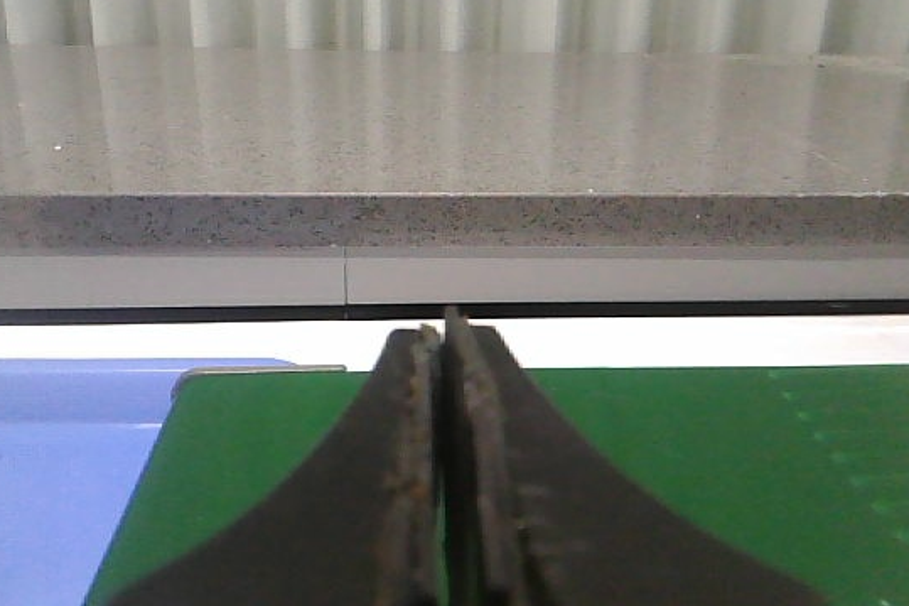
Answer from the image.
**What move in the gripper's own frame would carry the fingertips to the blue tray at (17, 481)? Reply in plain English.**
That's 8.1 inches to the left, 8.2 inches down and 9.7 inches forward.

